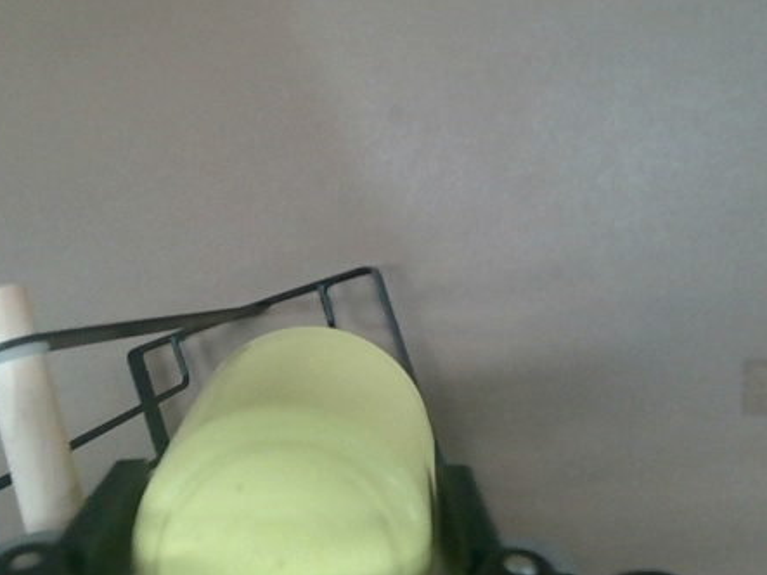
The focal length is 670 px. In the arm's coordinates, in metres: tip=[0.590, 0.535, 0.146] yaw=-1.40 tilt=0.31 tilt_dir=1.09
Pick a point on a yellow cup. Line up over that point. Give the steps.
Yellow cup: pixel (286, 527)
Spot straight below the gripper: (297, 492)
Error right in the image ≈ 0.010 m
Error up in the image ≈ 0.005 m, ignoring height (the point only appears below the landing spot because of the viewpoint)
Image right, in the arm's axes = (cos(yaw), sin(yaw)) = (cos(-1.40), sin(-1.40)) = (0.170, -0.985)
Image up, in the arm's axes = (-sin(yaw), cos(yaw)) = (0.985, 0.170)
Move = error right × image right + error up × image up = 0.010 × (0.170, -0.985) + 0.005 × (0.985, 0.170) = (0.007, -0.009) m
New position = tip + move = (0.590, 0.535) + (0.007, -0.009) = (0.597, 0.526) m
Distance to move = √(0.007² + (-0.009)²) = 0.011 m
Lined up to begin with (within 0.02 m)? 0.011 < 0.02, so yes
